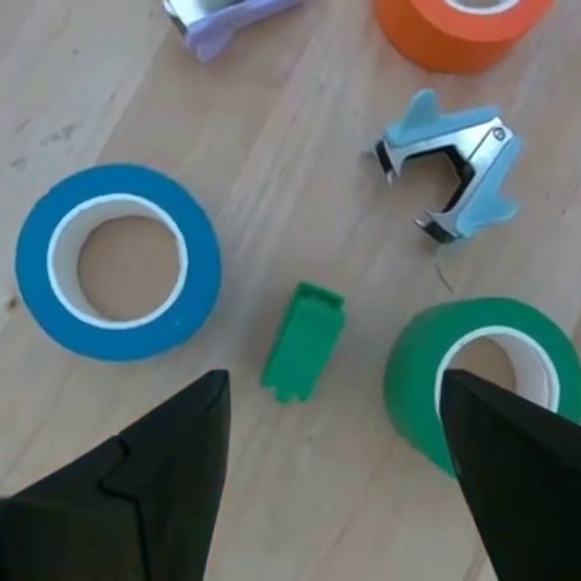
Horizontally in the image, is the tiny green block near (302, 341) on the left or the right of the orange tape roll near (460, 25)? -> left
Is the tiny green block near (302, 341) too wide to fit in a gripper that opens to 4.1 cm? (Y/N) -> N.
Which horizontal direction in the frame leads the blue tape roll near (118, 260) to the green tape roll near (417, 375)? -> right
Going by the photo, to move the pale blue staple remover to where the tiny green block near (302, 341) is, would you go right or left? -> left
Image question: is the tiny green block near (302, 341) up or down from the orange tape roll near (460, 25)? -> down
With the orange tape roll near (460, 25) as the fixed target, is the blue tape roll near (118, 260) moved down or up in the image? -> up
For reaching the pale blue staple remover, does the orange tape roll near (460, 25) go up or down in the picture? -> down
